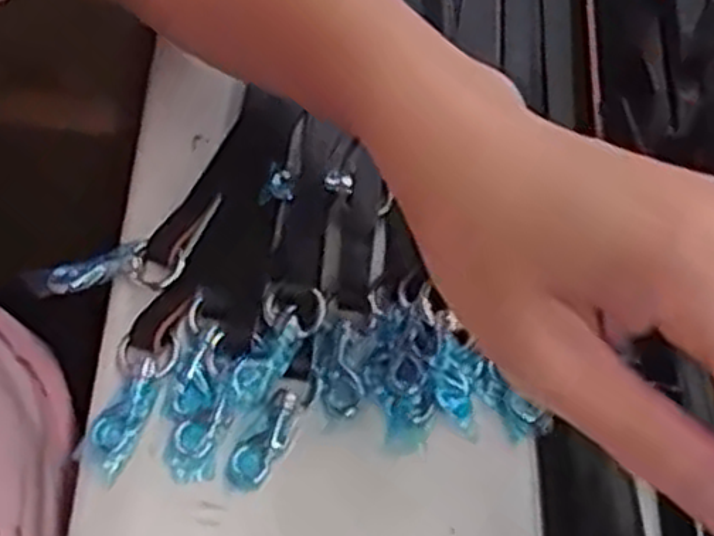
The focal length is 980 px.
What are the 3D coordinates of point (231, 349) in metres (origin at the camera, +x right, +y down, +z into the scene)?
(-0.047, 0.030, 0.364)

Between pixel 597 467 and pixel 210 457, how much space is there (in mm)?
138

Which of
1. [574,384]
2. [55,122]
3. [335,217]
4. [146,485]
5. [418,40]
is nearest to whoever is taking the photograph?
[574,384]

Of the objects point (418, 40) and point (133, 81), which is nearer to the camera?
point (418, 40)

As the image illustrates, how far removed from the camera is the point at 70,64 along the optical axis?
2.622 feet

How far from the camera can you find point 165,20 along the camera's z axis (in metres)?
0.392

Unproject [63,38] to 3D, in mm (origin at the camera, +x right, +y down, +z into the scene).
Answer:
(-235, -183, 772)

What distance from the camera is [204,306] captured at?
1.229 ft

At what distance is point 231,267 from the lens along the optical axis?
38.6cm

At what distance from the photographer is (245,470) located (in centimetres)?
34.8

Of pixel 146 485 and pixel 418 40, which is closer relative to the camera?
pixel 418 40

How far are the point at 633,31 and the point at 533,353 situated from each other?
29.0 cm

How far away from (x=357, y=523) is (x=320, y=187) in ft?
0.446

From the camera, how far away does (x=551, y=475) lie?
1.166 ft

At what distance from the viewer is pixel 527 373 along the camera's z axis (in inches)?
9.41

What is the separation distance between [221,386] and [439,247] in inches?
4.78

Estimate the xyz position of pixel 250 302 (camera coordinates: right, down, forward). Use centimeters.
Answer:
(-4.1, 1.3, 37.7)

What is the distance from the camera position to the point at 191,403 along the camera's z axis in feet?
1.170

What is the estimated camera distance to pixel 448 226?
26.8 cm

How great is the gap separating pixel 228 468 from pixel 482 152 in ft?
0.510

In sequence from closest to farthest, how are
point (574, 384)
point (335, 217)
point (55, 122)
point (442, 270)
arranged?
point (574, 384) < point (442, 270) < point (335, 217) < point (55, 122)

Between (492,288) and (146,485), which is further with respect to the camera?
(146,485)

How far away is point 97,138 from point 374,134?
2.118 feet
